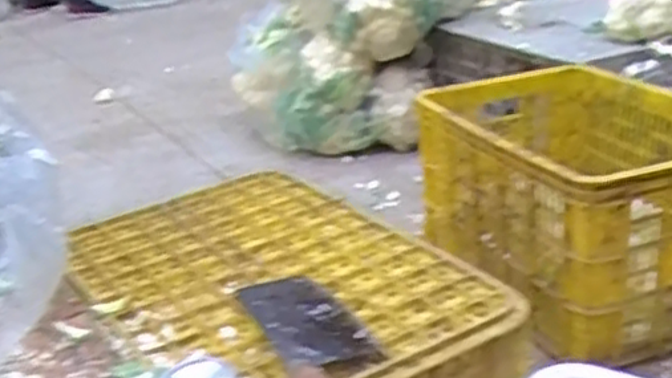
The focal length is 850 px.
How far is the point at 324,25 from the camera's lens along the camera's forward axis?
86.83 inches

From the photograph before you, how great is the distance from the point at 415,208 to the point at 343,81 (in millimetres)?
455

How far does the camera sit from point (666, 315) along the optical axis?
1.228m

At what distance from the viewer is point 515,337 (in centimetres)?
79.6

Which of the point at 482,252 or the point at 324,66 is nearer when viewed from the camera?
the point at 482,252

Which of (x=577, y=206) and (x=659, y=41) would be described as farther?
(x=659, y=41)

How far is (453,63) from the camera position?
2.230 metres

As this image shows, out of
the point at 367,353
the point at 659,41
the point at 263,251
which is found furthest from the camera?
the point at 659,41

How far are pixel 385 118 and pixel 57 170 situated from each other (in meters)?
1.366

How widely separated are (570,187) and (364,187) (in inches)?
36.78

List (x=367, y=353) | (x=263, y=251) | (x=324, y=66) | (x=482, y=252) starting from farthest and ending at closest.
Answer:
1. (x=324, y=66)
2. (x=482, y=252)
3. (x=263, y=251)
4. (x=367, y=353)

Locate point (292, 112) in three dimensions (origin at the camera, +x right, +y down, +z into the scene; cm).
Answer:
(-11.3, -20.3, 224.0)

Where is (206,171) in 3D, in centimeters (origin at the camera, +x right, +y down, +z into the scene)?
(-37.3, -4.9, 245.5)

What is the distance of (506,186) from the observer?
4.298ft

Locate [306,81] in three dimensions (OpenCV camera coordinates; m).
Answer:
(-0.079, -0.284, 2.250)

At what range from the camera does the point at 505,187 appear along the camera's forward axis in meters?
1.313

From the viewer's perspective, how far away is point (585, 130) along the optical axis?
68.01 inches

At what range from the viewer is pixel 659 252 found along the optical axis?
1184 millimetres

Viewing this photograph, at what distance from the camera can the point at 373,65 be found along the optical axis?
2.153m

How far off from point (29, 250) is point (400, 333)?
0.390 meters

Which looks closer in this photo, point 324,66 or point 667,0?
point 667,0

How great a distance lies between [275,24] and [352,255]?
1.600m

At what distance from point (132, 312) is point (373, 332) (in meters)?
0.270
